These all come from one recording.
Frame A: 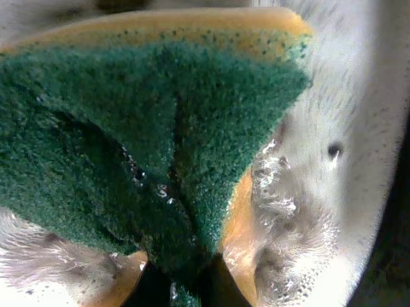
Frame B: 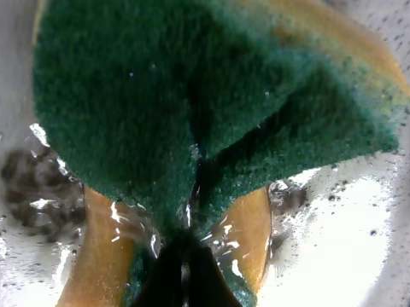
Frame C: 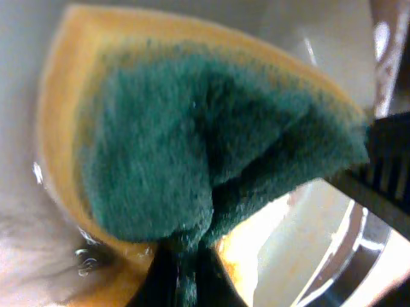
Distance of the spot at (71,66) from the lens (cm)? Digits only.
6.8
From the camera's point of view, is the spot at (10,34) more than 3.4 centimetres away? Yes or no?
yes
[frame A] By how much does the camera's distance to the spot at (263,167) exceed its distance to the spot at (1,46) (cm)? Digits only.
2.4
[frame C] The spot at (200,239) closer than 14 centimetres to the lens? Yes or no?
yes
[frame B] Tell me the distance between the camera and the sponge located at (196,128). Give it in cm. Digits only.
8.0
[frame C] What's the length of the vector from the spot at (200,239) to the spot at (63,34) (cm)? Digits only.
6.8
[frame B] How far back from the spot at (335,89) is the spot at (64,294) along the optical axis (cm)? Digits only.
2.1
